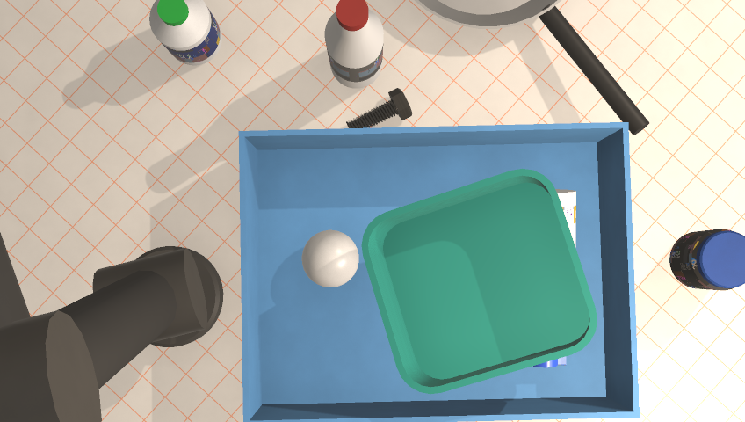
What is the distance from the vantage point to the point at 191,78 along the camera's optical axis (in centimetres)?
113.5

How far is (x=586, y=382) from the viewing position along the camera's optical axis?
3.650 ft

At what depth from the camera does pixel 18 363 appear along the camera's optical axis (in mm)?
524

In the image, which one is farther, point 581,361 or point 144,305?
point 581,361

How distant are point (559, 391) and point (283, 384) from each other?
311 millimetres

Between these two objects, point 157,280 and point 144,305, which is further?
point 157,280

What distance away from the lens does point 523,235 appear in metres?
1.008

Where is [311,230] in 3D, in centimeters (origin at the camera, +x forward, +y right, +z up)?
(112.2, -7.0, -2.3)

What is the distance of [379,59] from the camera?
3.446 ft

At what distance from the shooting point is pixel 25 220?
3.693 ft

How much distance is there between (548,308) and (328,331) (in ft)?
0.853

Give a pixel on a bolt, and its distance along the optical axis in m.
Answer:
(384, 111), 1.111 m

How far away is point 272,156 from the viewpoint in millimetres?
1127

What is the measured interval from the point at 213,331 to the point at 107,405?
5.69 inches

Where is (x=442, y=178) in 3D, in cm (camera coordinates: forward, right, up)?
(112.5, 8.0, 3.7)

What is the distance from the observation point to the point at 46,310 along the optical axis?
1.120 meters

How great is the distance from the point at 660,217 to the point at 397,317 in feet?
1.126

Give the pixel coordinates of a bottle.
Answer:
[354,44]

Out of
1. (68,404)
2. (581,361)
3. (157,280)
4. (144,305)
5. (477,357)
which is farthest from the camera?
(581,361)
